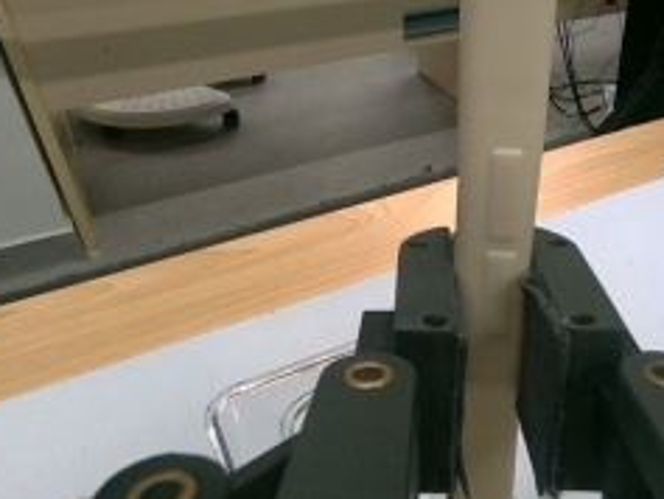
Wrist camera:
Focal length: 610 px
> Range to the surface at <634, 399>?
It's about 6.4 cm away.
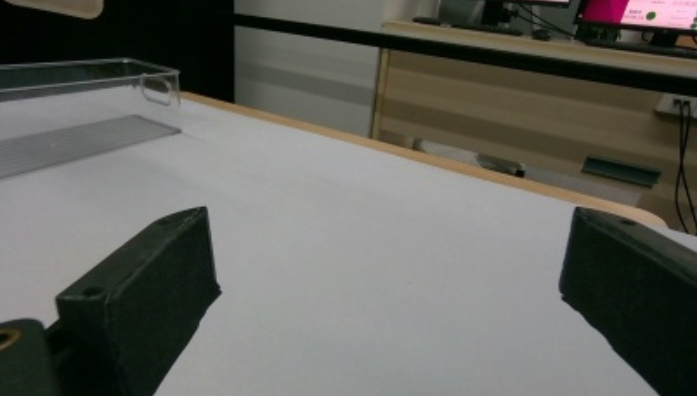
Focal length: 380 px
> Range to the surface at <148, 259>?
It's about 6.7 cm away.
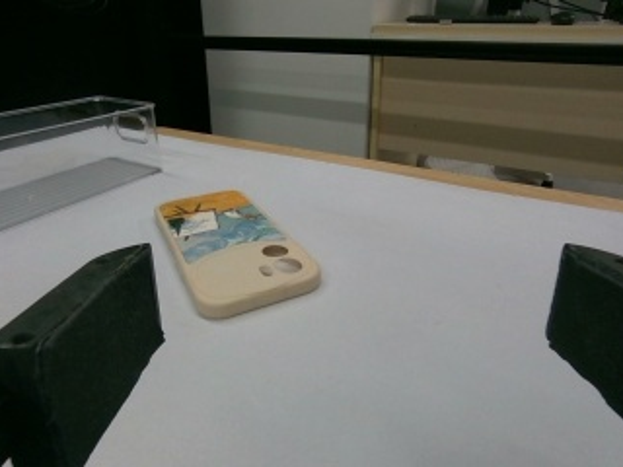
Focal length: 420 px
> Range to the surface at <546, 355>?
It's about 21.5 cm away.
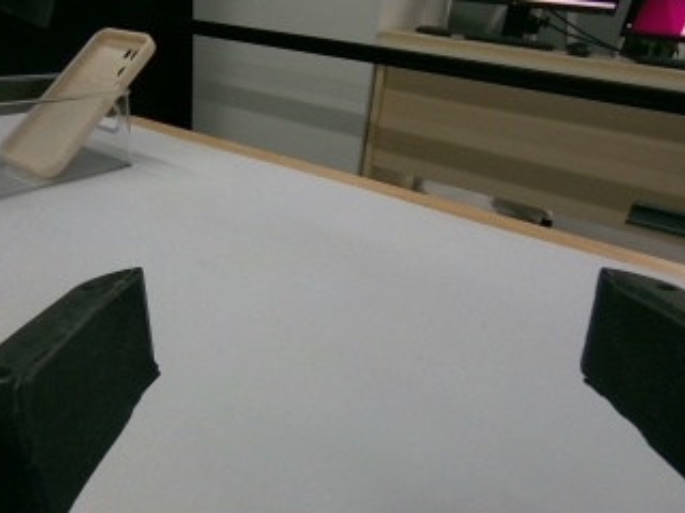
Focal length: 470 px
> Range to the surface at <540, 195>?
It's about 139.7 cm away.
